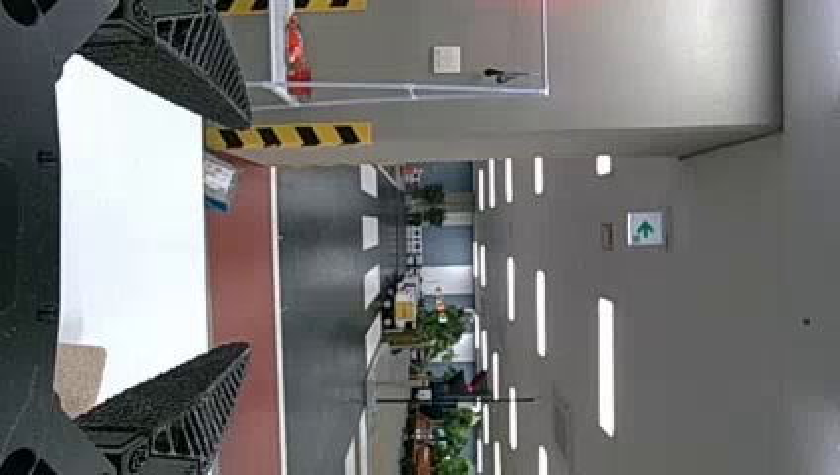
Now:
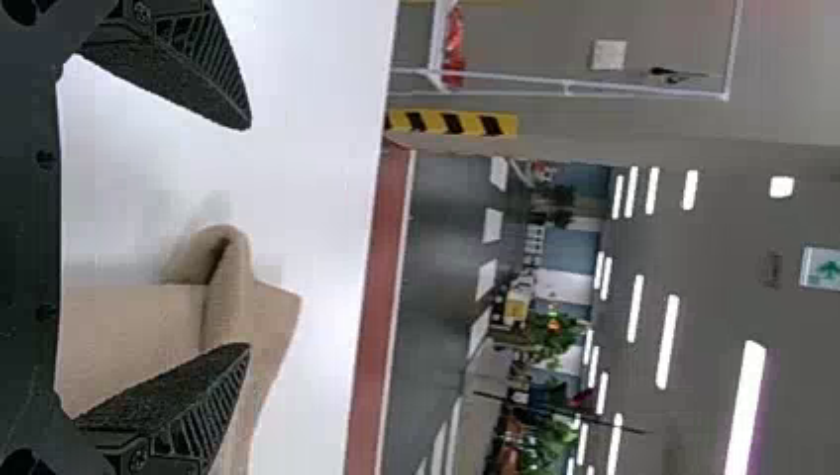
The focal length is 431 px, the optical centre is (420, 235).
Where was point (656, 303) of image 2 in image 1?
[527, 281]
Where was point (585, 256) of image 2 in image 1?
[463, 248]
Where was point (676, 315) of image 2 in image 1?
[544, 288]
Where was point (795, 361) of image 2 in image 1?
[634, 309]
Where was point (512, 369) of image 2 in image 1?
[411, 369]
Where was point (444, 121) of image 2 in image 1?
[299, 134]
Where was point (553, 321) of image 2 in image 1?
[442, 314]
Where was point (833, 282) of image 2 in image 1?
[648, 238]
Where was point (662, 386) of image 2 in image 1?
[543, 354]
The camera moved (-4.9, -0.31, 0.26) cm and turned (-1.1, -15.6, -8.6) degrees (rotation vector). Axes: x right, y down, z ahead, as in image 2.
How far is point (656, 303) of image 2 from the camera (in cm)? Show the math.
Match in image 1: (527, 281)
Lens distortion: small
Without the rotation = (527, 281) rotated by (1.1, 15.6, 8.6) degrees = (654, 304)
Shift in x = 654 - 656 = -2 px, too small to triangulate
Estimated depth ≈ 654.4 cm
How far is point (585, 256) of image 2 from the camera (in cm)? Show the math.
Match in image 1: (463, 248)
Lens distortion: small
Without the rotation = (463, 248) rotated by (1.1, 15.6, 8.6) degrees = (585, 256)
Shift in x = 585 - 585 = 0 px, too small to triangulate
Estimated depth ≈ 1405.7 cm
